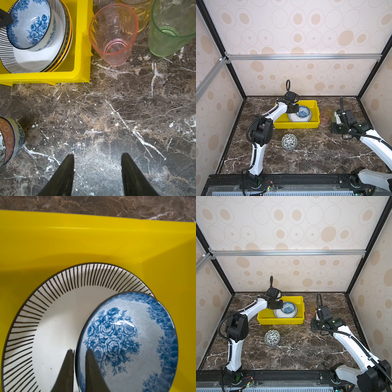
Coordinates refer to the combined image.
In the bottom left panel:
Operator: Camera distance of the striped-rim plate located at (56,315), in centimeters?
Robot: Around 13.4 cm
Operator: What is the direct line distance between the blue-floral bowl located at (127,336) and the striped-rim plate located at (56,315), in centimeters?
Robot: Around 9.8 cm
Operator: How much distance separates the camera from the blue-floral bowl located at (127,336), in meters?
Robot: Around 0.156 m
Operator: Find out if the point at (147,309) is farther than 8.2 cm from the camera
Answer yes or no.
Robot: Yes
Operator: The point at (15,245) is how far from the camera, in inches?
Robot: Around 3.4 in
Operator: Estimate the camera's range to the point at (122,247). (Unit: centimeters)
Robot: Around 14.4 cm
